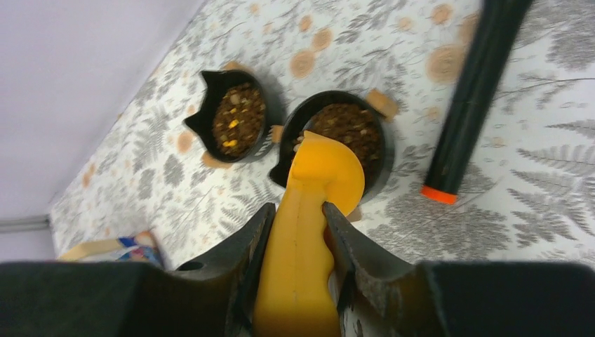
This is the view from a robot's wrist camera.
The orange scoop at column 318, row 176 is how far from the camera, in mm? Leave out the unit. 184
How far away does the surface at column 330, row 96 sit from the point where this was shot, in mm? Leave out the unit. 333
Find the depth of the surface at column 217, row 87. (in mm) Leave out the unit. 430
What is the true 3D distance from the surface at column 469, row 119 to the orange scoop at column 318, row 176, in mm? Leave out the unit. 175
